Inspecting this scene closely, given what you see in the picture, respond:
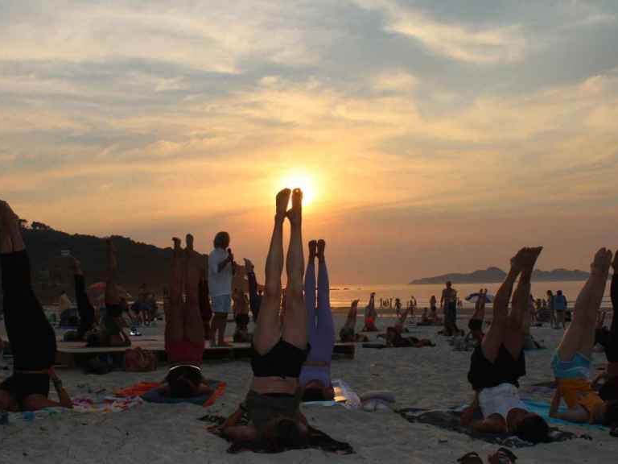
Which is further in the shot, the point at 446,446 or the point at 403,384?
the point at 403,384

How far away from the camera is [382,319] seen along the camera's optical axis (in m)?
47.1

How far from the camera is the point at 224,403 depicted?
31.5ft

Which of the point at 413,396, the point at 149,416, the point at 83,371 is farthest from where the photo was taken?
the point at 83,371

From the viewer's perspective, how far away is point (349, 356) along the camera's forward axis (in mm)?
16636

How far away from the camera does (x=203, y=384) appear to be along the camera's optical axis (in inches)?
389

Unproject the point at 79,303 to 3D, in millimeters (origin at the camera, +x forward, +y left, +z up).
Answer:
(15565, 5145, -1596)

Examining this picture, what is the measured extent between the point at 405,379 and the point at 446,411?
4.18 meters

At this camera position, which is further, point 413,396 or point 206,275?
point 206,275

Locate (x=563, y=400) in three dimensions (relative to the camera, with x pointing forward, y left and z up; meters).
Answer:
(9.43, -3.40, -2.25)

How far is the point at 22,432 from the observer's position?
7.37 metres

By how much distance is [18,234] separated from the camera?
320 inches

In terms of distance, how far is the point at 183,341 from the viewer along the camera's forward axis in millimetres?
9704

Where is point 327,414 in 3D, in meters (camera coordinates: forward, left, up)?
(8.77, -0.23, -2.28)

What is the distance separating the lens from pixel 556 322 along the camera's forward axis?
3271cm

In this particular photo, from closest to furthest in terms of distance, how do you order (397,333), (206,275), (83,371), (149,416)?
(149,416), (83,371), (206,275), (397,333)

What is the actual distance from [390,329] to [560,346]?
11.8 m

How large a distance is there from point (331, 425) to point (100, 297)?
16.5 metres

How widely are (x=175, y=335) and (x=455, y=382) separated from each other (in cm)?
548

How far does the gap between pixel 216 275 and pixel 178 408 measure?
4.93 meters

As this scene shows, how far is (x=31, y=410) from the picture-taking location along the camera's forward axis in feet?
27.0

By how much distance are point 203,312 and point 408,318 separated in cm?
3563

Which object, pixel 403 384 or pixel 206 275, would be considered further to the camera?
pixel 206 275
